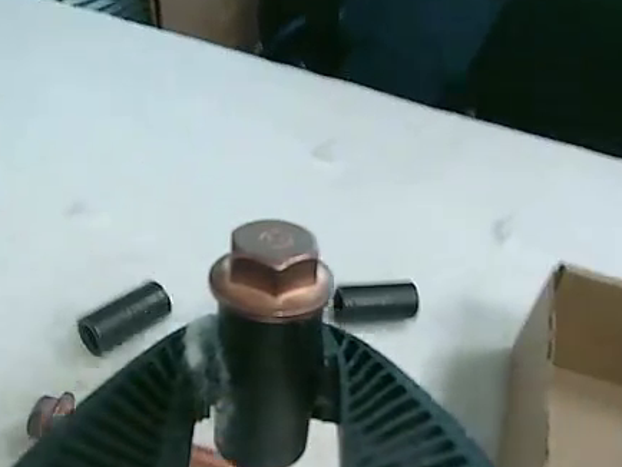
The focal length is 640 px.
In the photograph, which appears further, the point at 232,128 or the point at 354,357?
the point at 232,128

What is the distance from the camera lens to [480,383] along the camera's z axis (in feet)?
0.949

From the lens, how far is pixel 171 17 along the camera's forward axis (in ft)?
4.794

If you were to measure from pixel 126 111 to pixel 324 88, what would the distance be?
0.528 feet

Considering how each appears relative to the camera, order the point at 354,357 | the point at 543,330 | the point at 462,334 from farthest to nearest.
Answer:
1. the point at 462,334
2. the point at 543,330
3. the point at 354,357

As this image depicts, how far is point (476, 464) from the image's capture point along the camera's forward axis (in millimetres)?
91

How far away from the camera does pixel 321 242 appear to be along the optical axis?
35.8 centimetres

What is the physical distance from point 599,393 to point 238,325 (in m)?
0.226

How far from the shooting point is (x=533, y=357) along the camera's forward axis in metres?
0.261

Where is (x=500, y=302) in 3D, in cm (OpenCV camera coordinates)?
(9.8, 3.6, 33.7)

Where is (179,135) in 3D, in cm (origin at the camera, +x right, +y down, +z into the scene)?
(-8.9, -6.7, 43.5)

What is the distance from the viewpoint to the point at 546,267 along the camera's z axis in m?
0.368

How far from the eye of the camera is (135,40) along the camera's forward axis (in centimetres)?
55.3

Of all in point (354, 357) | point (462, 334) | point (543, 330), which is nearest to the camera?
point (354, 357)

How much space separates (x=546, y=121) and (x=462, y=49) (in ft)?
0.760

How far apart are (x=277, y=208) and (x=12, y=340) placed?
0.538 feet

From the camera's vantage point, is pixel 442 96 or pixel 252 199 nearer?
pixel 252 199

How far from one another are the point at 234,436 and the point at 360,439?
0.032 metres

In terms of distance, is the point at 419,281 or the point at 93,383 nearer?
the point at 93,383

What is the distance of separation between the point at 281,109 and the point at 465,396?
0.278m

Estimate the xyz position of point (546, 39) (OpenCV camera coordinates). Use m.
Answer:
(0.225, -0.185, 0.625)

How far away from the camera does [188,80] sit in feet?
1.660

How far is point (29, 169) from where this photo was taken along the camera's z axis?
1.245 feet
